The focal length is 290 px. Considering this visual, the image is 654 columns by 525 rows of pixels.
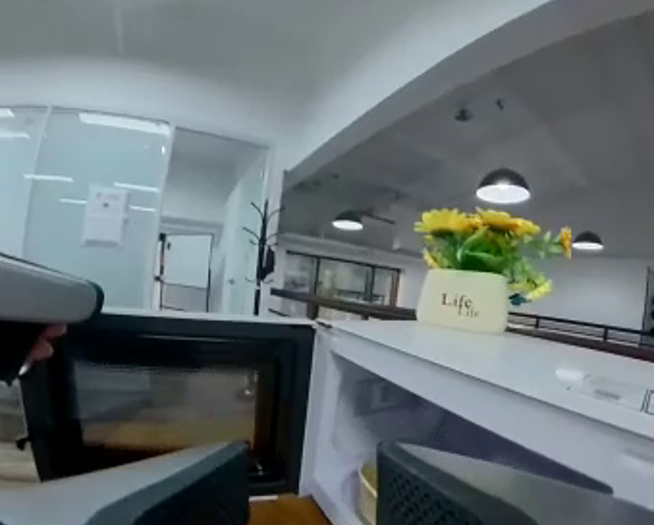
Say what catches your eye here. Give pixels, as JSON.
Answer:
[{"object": "container", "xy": [363, 495]}]

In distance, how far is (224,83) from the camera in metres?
2.494

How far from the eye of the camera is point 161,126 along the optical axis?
7.451 feet

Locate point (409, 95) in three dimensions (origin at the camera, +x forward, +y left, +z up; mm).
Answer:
(1505, -450, 915)

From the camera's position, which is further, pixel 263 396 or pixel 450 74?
pixel 450 74

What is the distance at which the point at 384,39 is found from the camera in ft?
5.419

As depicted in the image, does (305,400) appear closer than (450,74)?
Yes

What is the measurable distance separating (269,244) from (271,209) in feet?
1.164

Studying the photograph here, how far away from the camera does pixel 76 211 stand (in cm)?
193.3

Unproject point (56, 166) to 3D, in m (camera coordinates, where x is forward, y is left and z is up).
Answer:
(1.852, 2.177, 0.872)

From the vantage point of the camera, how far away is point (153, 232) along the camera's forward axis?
224.1cm

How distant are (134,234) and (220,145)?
1.147 m

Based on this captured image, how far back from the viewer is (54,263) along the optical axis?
6.006ft

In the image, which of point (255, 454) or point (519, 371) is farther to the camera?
point (255, 454)

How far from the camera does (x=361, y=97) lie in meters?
1.799

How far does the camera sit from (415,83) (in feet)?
4.616

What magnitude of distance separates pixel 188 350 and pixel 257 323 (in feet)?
0.266

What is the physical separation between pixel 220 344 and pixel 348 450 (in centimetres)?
21.5
